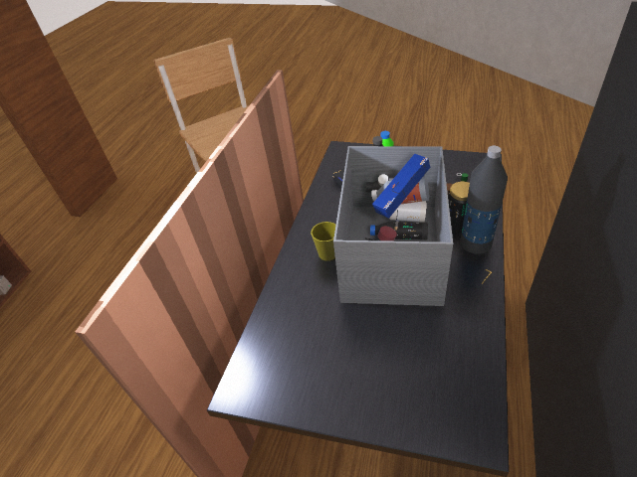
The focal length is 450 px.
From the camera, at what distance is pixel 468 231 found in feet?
3.87

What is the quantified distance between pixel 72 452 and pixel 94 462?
0.353ft

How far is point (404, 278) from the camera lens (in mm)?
1050

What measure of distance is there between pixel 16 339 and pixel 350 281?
190.1 centimetres

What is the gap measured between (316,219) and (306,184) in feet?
4.93

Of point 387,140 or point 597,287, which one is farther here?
point 387,140

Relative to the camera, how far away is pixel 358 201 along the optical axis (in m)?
1.39

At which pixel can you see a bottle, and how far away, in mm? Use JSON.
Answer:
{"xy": [484, 203], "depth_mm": 1090}

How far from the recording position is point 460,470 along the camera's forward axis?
156.5 cm

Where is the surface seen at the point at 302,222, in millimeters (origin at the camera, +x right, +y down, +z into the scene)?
(-47, -51, 1383)

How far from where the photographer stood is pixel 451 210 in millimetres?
1288

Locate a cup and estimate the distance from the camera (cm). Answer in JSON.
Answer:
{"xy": [324, 234], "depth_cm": 126.3}

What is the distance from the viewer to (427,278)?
1.04 metres

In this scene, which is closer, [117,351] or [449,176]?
[117,351]

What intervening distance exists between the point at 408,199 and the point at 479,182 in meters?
0.19

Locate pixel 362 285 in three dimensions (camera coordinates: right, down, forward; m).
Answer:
(0.110, 0.114, 1.087)

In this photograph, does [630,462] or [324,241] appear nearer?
[630,462]

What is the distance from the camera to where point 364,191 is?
1359 mm

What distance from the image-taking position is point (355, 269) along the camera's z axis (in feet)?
3.44

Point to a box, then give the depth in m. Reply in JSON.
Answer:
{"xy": [401, 185], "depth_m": 1.128}
